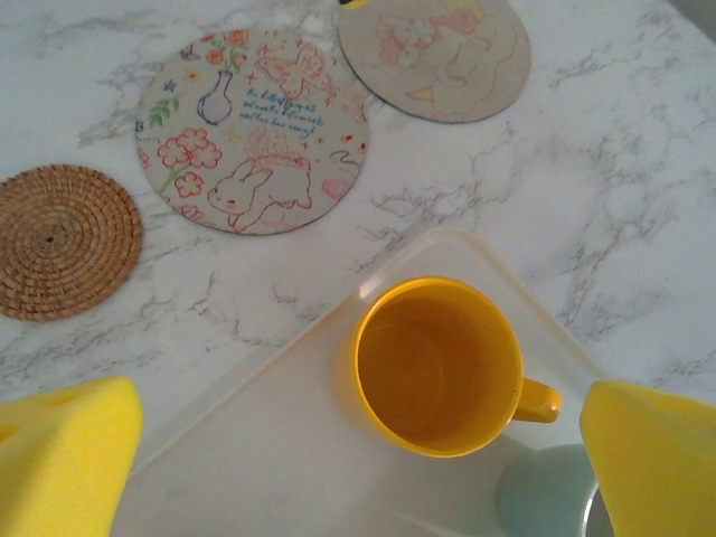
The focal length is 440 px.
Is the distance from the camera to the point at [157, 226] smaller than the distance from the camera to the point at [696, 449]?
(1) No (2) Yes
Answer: (1)
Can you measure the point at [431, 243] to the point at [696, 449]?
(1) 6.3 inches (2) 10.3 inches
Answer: (2)
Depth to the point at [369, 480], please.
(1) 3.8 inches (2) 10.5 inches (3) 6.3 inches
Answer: (2)
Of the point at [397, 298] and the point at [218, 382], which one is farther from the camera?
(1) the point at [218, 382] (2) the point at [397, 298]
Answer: (1)
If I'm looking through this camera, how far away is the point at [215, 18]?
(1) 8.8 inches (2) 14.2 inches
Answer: (2)
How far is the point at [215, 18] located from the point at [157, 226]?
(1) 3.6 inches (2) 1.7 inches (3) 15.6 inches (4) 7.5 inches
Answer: (4)
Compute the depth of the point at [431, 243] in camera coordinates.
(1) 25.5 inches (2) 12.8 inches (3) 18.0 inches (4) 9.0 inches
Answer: (2)
